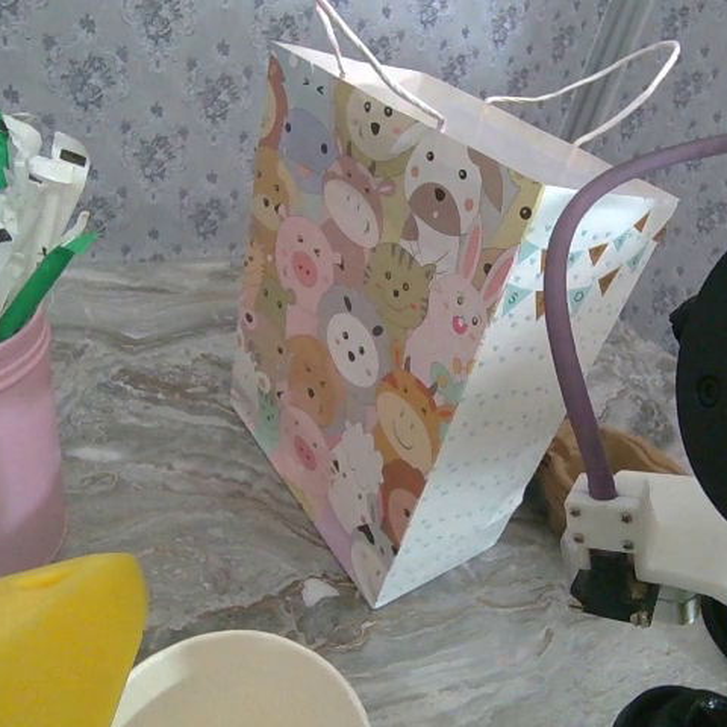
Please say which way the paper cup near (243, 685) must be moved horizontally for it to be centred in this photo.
Right
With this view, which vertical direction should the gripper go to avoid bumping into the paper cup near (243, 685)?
Up
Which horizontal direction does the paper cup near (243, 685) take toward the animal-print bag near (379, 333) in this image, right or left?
Right
